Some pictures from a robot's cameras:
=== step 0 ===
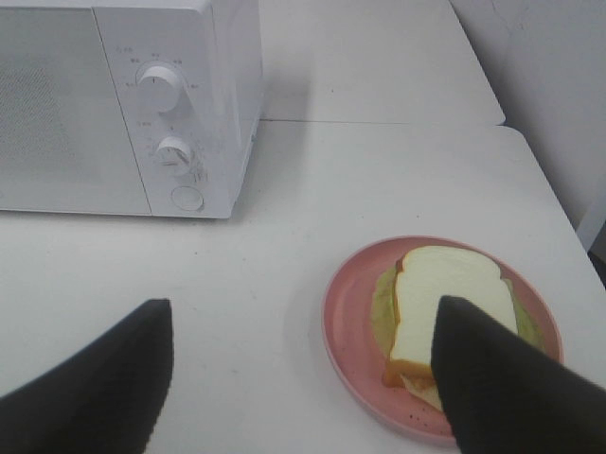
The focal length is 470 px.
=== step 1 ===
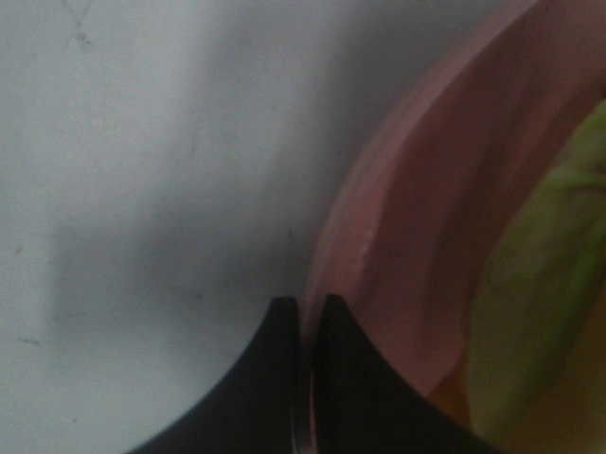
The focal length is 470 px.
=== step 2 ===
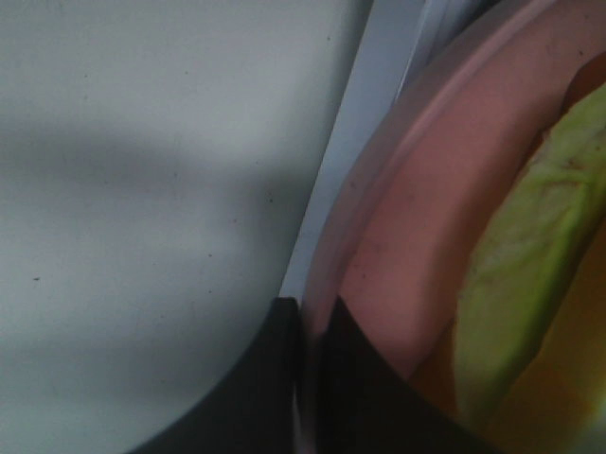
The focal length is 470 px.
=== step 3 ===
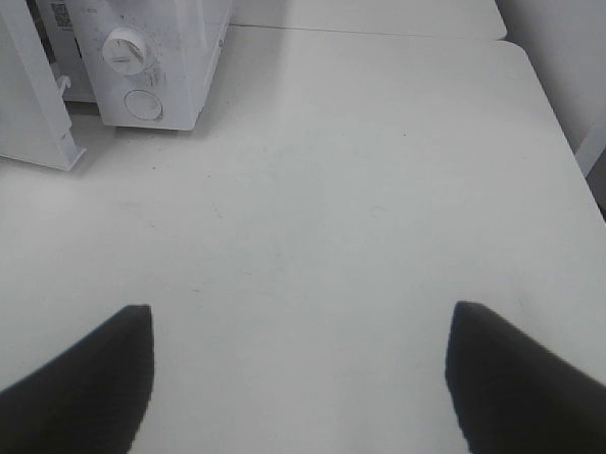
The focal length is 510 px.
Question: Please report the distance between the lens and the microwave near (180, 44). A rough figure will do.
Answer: 45 centimeters.

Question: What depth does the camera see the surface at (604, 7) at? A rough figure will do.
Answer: 54 centimeters, roughly.

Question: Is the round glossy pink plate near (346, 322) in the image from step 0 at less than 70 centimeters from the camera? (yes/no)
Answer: yes

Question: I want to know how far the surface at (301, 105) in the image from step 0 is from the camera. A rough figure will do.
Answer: It's roughly 78 centimeters from the lens.

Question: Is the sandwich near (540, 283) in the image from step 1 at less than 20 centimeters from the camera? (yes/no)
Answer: yes

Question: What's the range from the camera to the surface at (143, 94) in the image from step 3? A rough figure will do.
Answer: Looks like 49 centimeters.

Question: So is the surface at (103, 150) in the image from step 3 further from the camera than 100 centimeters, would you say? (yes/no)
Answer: no

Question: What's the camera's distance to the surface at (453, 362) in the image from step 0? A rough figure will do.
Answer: Roughly 11 centimeters.

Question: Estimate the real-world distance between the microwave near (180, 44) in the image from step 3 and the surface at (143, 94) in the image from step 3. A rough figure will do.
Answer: 7 centimeters or so.

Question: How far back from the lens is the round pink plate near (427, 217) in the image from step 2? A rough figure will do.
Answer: That's 12 centimeters.

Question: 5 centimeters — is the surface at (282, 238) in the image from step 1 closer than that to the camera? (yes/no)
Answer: no

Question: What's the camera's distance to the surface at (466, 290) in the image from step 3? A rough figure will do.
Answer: Roughly 43 centimeters from the viewpoint.

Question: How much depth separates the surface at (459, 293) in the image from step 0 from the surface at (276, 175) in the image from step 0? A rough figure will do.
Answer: Looks like 22 centimeters.

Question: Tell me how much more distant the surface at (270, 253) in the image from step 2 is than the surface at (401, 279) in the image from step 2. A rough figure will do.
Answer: The gap is 7 centimeters.

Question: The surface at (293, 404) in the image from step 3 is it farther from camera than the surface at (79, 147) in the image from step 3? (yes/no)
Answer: no

